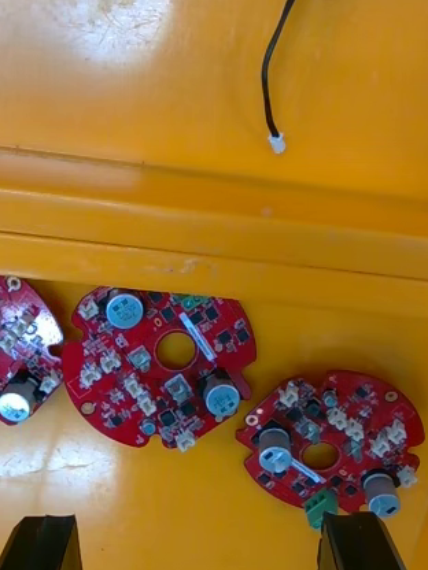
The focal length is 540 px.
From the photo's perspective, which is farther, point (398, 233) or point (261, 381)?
point (261, 381)

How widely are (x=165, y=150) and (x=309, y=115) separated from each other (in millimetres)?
64

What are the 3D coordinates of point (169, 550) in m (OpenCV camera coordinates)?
(-0.025, 0.150, 0.304)

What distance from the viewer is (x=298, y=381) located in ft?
0.857

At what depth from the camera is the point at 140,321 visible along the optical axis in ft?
0.817

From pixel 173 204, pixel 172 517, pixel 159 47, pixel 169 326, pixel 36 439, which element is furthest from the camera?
pixel 172 517

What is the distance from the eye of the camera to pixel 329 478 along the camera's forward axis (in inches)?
11.18

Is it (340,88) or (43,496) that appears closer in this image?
(340,88)

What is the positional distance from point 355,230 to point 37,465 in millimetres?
205

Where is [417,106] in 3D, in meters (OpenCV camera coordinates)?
(0.088, -0.078, 0.233)

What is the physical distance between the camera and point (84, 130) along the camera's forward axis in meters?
0.229

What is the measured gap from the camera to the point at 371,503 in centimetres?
27.4

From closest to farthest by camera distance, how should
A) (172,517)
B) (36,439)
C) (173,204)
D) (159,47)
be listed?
1. (173,204)
2. (159,47)
3. (36,439)
4. (172,517)

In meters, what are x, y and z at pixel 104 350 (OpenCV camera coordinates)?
(-0.050, 0.030, 0.249)

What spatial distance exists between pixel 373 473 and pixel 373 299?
13.0 centimetres

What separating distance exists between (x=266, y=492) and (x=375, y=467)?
0.060 m

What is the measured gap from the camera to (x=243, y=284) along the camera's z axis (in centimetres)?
18.6

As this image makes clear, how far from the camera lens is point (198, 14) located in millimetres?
217

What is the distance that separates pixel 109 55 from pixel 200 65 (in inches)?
1.50

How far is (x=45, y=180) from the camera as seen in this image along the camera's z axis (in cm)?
19.2

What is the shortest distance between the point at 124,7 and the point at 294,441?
0.215 meters

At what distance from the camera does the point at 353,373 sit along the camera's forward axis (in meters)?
0.260

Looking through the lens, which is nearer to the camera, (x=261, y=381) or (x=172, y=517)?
(x=261, y=381)
